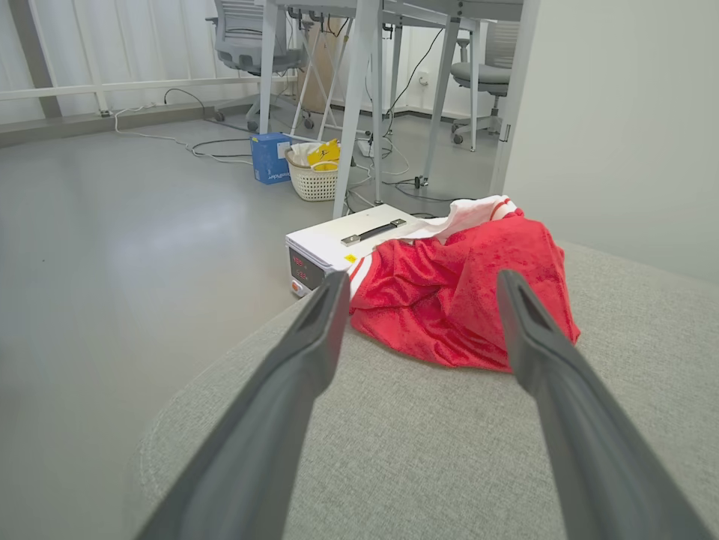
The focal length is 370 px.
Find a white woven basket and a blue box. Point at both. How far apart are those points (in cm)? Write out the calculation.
White woven basket: at (314, 183), depth ≈ 147.6 cm
Blue box: at (269, 157), depth ≈ 157.8 cm
Difference in the image plane ≈ 26.1 cm
Depth difference = 157.8 − 147.6 = 10.2 cm
Straight-line distance = √(difference in the image plane² + depth difference²) = √(26.1² + 10.2²) = 28.0 cm
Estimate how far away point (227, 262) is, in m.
1.11
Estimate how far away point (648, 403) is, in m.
0.26
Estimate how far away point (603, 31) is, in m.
0.58
